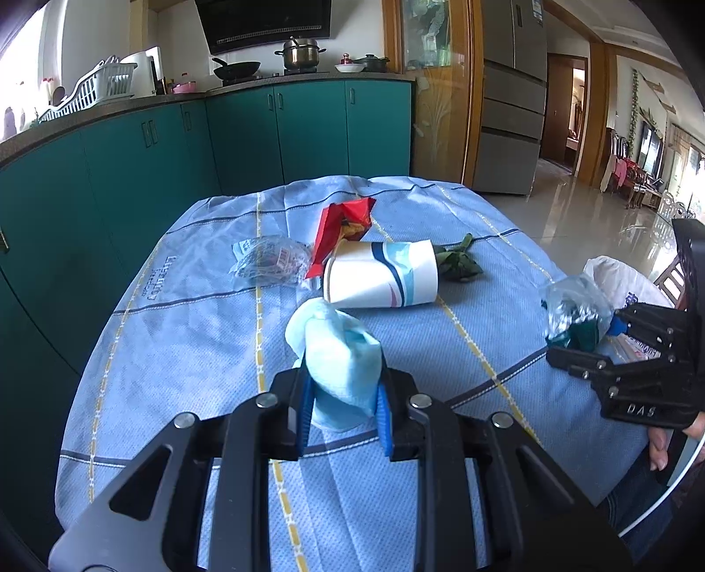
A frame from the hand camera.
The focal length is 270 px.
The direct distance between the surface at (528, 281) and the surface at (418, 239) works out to 0.14 m.
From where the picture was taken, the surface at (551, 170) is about 2.70 m away.
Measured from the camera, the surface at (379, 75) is 1.26 m away.
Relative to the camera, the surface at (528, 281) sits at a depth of 0.25 m.
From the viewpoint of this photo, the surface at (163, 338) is 0.20 m away.
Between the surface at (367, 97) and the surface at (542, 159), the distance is 3.71 m.
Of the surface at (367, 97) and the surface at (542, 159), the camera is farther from the surface at (542, 159).
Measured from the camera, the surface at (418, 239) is 0.31 m away.
